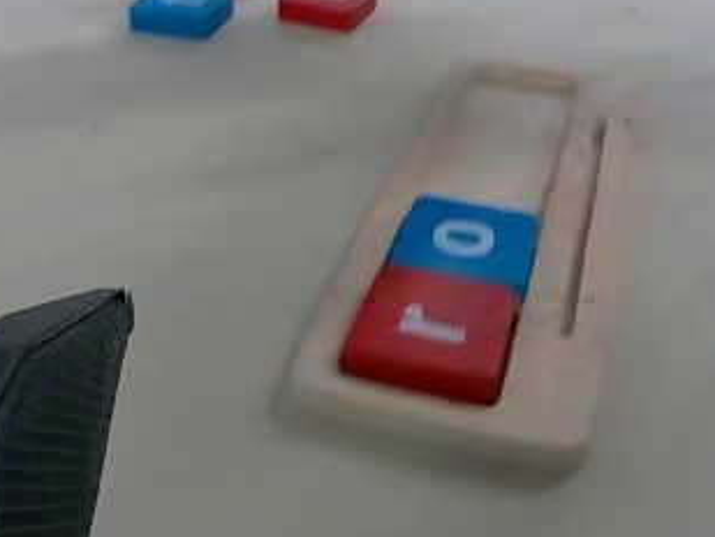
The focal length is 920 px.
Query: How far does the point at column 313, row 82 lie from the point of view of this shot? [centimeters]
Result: 30.5
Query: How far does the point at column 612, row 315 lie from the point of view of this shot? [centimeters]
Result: 20.9
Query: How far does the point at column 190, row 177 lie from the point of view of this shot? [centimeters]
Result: 25.0
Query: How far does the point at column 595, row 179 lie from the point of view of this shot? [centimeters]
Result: 24.9
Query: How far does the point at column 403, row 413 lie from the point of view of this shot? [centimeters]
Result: 17.3
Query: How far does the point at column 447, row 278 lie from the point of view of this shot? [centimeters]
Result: 19.6
